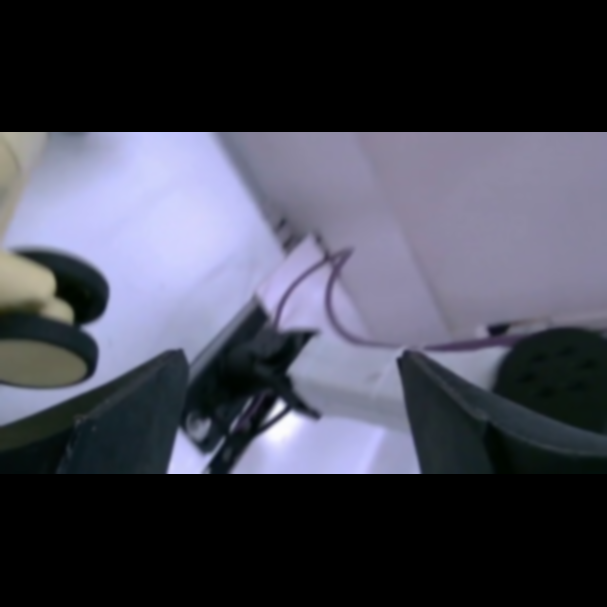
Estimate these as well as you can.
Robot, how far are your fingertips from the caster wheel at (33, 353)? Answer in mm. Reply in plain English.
121 millimetres, roughly.
